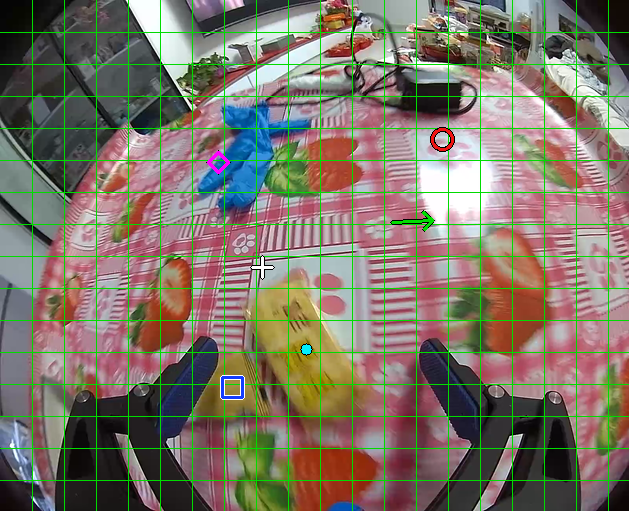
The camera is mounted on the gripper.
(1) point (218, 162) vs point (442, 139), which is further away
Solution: Point (218, 162)
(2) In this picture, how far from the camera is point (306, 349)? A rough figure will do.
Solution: About 12 cm
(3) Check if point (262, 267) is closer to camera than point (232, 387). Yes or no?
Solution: No
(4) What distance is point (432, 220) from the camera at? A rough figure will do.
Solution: About 14 cm
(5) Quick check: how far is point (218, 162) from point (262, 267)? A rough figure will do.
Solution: About 13 cm
